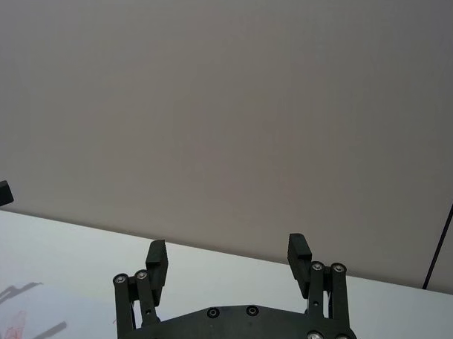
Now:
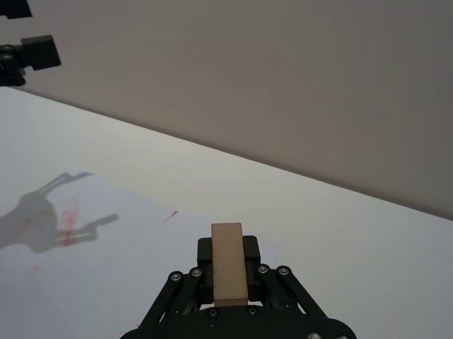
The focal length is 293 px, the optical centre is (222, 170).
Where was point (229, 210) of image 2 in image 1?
[172, 301]
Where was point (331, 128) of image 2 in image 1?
[255, 213]
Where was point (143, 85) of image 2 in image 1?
[90, 190]
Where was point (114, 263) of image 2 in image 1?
out of view
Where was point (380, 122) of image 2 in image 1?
[291, 205]
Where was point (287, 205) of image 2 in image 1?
[225, 288]
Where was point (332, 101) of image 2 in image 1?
[251, 192]
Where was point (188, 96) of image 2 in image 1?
[131, 196]
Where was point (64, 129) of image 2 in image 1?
[11, 240]
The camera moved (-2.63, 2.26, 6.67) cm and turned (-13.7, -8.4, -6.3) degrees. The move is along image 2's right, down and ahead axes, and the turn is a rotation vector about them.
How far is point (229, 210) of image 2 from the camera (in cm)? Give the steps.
Match in image 1: (172, 301)
Lens distortion: small
With the camera's turn undone = (172, 301) rotated by (13.7, 8.4, 6.3) degrees = (208, 219)
Parallax in x = 208 - 229 = -21 px
Pixels from centre = 208 - 222 = -14 px
Depth = (focal length * move right - pixels from centre * move ahead) / parallax = (293 * (-2.63) - (-14) * 6.67) / (-21) = (-770.59 - (-93.38)) / (-21) = -677.21 / (-21) = 32.2 cm
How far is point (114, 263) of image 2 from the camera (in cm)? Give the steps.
Match in image 1: out of view, so can't triangulate
Depth by eye: about 27.7 cm
